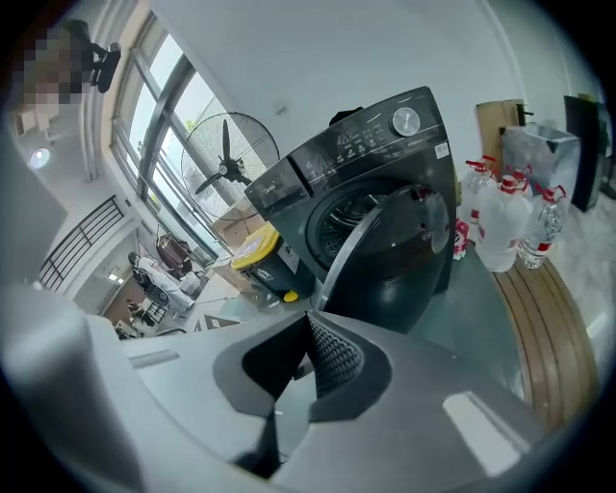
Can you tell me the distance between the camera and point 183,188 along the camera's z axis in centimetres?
192.9

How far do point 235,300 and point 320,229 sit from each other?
162.0 cm

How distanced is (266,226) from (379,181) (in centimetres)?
90.1

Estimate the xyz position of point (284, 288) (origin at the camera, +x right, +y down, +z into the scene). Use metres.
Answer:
(-0.173, 0.348, 1.052)

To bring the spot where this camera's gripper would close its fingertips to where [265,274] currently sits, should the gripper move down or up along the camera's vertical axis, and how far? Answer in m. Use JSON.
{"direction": "down", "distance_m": 0.173}

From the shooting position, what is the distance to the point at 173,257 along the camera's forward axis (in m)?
2.647

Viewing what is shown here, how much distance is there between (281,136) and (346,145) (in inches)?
37.42

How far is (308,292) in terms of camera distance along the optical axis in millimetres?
1088

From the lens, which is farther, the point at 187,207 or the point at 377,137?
the point at 187,207

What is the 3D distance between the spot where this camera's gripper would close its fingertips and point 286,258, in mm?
840

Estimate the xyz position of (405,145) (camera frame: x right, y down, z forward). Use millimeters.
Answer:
(233, -228, 269)

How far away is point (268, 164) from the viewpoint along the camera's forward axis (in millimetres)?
983

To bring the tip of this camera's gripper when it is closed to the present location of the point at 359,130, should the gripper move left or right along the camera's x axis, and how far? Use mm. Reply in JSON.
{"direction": "right", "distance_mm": 127}

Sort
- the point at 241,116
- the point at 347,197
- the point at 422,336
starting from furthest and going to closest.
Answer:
1. the point at 241,116
2. the point at 422,336
3. the point at 347,197

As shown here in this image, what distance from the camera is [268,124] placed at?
3.071ft

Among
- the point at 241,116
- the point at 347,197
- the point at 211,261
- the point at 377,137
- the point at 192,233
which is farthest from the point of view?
the point at 211,261

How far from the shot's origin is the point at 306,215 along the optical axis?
46.6cm

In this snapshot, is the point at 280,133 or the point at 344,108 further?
the point at 280,133

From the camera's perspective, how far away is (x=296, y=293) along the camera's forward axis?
1063 mm

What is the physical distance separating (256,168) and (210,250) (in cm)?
271.0

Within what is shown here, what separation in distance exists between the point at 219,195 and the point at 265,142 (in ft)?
4.716

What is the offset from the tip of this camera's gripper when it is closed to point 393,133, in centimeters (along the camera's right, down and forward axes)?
(20.4, -30.3, 15.4)

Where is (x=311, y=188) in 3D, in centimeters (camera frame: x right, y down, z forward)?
(1.1, -15.3, 39.9)

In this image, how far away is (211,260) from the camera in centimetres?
319.9

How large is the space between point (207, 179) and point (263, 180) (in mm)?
851

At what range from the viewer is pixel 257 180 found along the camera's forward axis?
42.0 cm

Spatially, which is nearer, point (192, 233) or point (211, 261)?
point (192, 233)
